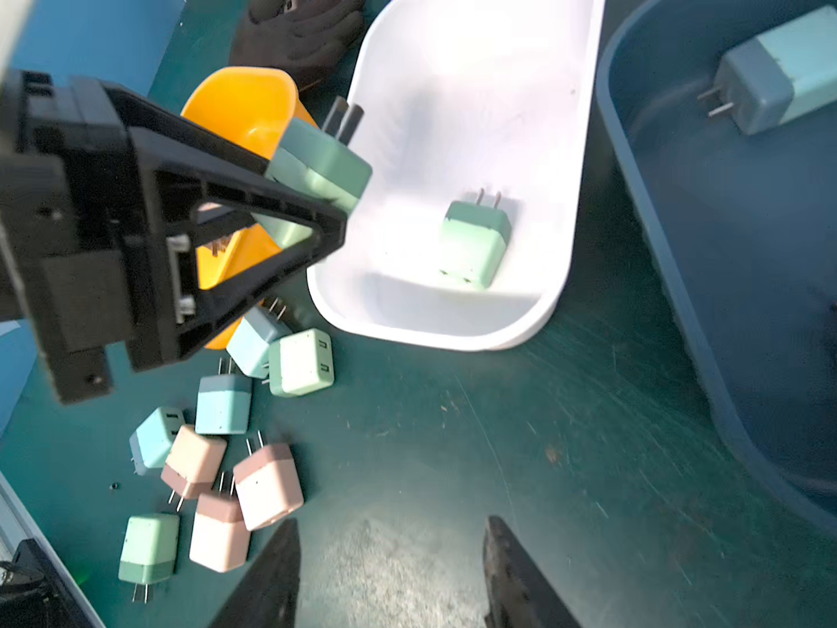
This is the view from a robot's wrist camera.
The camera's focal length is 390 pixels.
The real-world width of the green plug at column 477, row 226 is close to 4 centimeters.
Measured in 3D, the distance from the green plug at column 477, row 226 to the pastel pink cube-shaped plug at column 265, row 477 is 22 centimeters.
